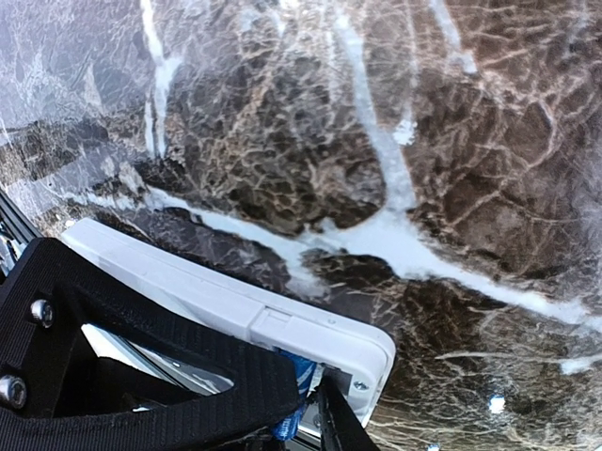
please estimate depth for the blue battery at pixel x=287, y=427 9 centimeters.
